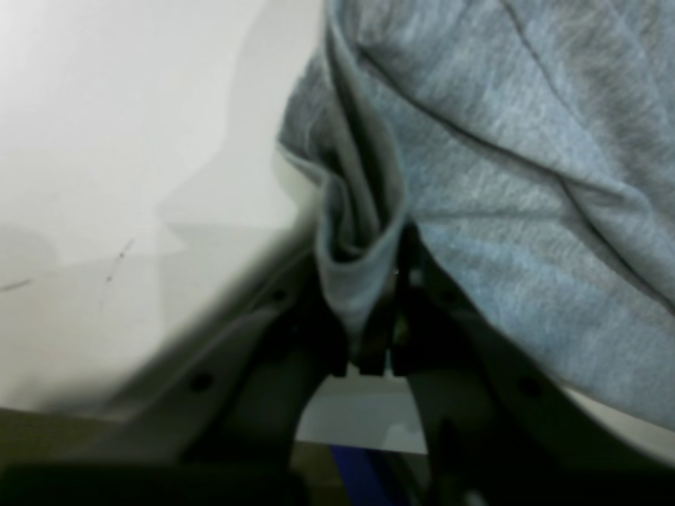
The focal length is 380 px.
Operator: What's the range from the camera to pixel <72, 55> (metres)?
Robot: 0.09 m
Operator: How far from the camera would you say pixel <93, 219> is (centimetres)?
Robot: 10 cm
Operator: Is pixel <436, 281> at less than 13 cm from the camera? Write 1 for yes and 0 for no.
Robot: 1
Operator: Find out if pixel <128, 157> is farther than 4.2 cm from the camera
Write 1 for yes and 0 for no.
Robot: 1
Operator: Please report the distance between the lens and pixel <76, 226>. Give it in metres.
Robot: 0.10 m
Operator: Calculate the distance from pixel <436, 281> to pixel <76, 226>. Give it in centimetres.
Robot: 9 cm
